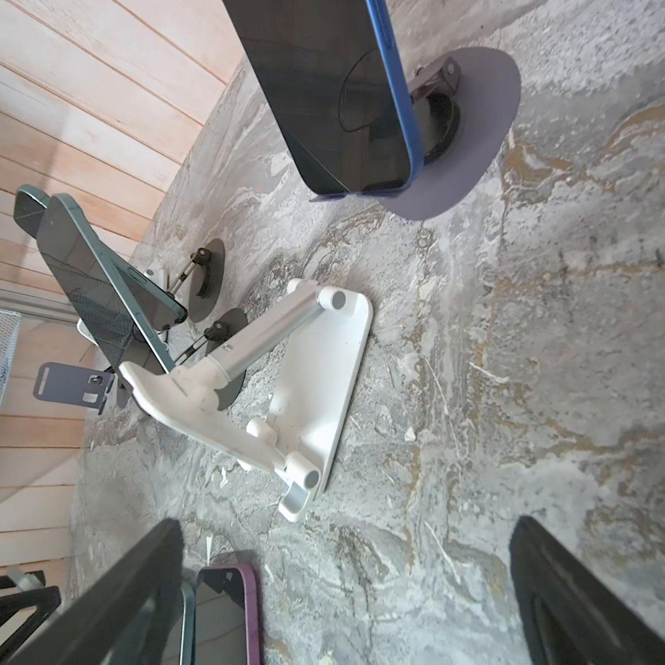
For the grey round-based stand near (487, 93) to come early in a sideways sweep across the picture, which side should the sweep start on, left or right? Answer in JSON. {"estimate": "right"}
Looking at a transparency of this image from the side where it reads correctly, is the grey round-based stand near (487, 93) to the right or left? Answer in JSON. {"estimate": "right"}
